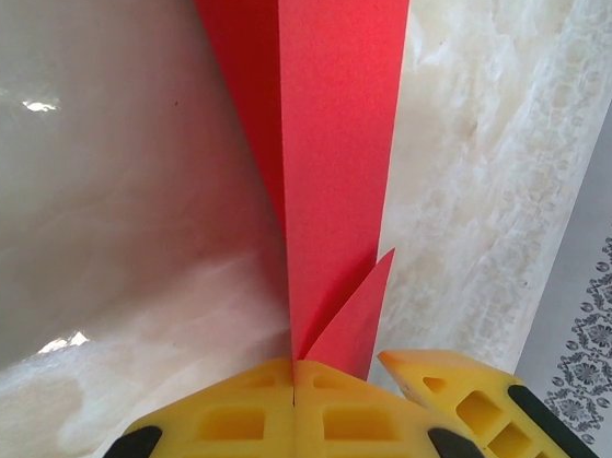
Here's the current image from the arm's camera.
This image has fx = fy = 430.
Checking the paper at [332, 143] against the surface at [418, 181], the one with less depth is the paper at [332, 143].
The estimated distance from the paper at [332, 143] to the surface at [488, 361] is 0.395 m.
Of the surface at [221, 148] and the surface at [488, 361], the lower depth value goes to the surface at [221, 148].
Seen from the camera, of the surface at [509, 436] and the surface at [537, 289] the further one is the surface at [537, 289].
